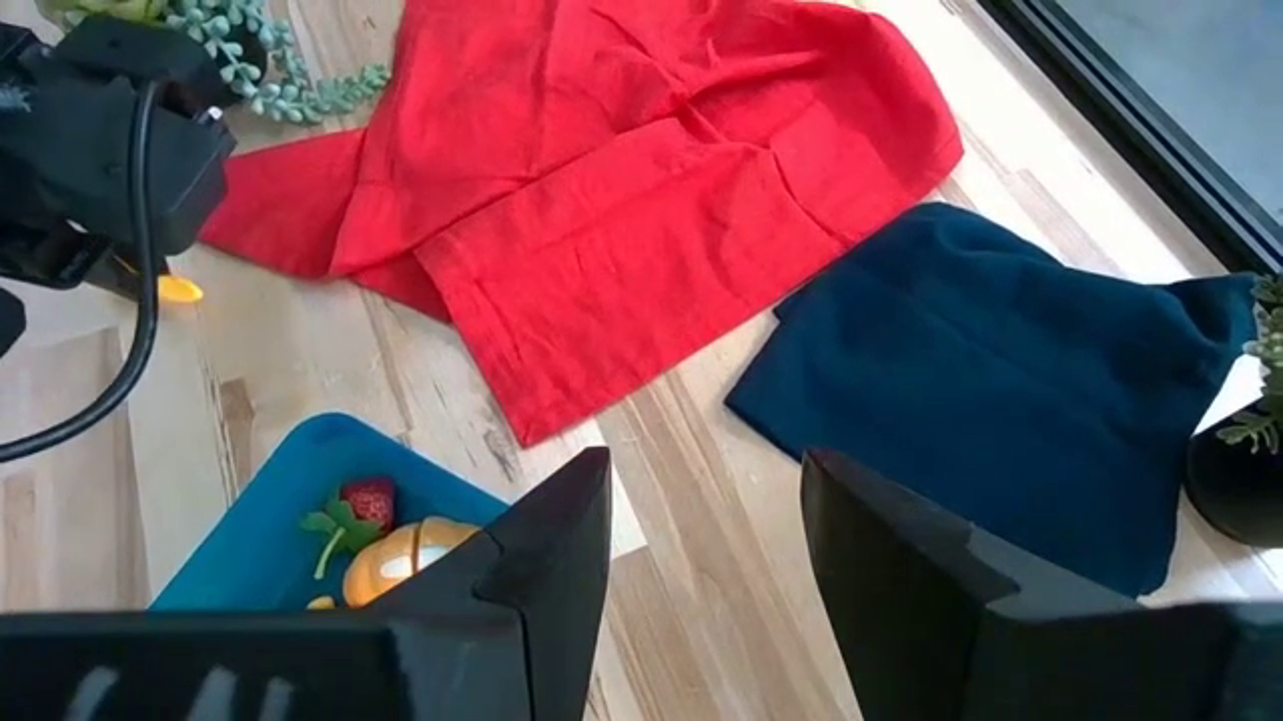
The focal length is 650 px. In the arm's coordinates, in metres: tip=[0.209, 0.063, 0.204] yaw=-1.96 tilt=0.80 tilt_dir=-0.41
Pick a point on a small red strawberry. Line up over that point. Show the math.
Small red strawberry: at (357, 513)
Spot straight below the gripper: (668, 599)
Gap right in the image ≈ -0.140 m
Gap up in the image ≈ 0.033 m
Image right, in the arm's axes = (cos(yaw), sin(yaw)) = (cos(-1.96), sin(-1.96)) = (-0.379, -0.925)
Image up, in the arm's axes = (-sin(yaw), cos(yaw)) = (0.925, -0.379)
Move = gap right × image right + gap up × image up = -0.140 × (-0.379, -0.925) + 0.033 × (0.925, -0.379) = (0.084, 0.117) m
Goal = tip + move = (0.209, 0.063) + (0.084, 0.117) = (0.293, 0.180) m
Length of the move = √(0.084² + 0.117²) = 0.144 m
Lined up already (within 0.02 m)? 0.144 ≥ 0.02, so no
